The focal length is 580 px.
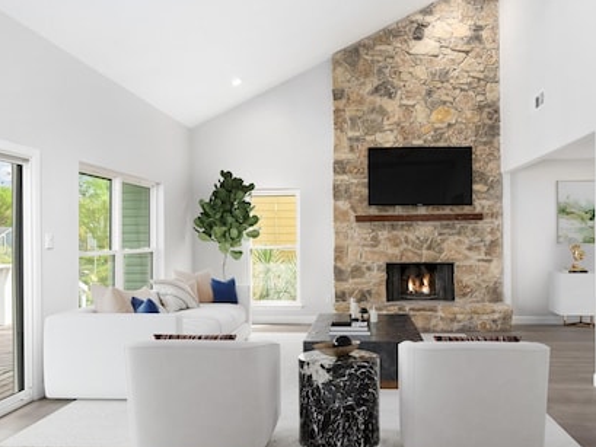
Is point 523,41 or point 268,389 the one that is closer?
point 268,389

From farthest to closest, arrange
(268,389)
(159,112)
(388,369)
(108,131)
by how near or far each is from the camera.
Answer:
(159,112) > (108,131) > (388,369) > (268,389)

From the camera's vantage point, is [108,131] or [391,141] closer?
[108,131]

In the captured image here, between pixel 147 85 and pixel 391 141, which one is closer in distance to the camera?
pixel 147 85

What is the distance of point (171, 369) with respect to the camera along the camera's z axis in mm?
2890

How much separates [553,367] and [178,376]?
3.75m

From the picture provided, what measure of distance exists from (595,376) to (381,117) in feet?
14.6

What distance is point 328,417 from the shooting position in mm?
3162

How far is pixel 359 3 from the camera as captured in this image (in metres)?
6.48

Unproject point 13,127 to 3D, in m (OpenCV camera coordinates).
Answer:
(-2.03, -0.69, 4.30)

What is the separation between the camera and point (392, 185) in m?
7.70

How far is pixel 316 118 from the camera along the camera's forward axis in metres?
8.09

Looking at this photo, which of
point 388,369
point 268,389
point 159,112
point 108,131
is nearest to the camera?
point 268,389

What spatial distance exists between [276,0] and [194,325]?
10.1 ft

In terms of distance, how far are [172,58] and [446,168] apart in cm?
377

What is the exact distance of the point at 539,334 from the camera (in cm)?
679

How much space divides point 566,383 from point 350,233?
3766 mm

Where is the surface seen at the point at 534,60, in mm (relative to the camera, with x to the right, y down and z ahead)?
(2524, -1743, 6073)

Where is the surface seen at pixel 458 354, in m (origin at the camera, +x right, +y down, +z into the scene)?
(0.77, 0.63, 2.73)

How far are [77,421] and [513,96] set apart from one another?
5.82 m

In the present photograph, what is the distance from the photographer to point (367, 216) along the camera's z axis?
7751 millimetres

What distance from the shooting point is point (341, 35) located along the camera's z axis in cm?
729

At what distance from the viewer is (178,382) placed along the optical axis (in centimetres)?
289
